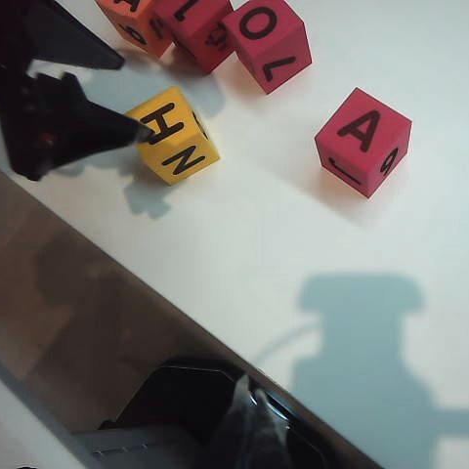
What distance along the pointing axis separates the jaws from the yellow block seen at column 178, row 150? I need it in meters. 0.27m from the fingertips.
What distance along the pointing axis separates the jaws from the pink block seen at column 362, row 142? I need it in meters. 0.24m from the fingertips.
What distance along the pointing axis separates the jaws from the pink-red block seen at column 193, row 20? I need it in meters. 0.35m from the fingertips.
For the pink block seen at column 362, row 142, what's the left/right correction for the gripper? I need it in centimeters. It comes to 5cm to the right.
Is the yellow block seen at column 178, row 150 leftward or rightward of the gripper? For the yellow block seen at column 178, row 150, it's left.
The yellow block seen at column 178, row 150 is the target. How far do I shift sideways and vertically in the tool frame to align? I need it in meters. Move the gripper 0.09m to the left and 0.05m down.
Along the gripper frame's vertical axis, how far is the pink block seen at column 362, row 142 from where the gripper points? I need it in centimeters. For the arm to point straight at the pink block seen at column 362, row 142, its up/down shift in the gripper's own frame is 3cm down.
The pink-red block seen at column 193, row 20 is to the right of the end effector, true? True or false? false
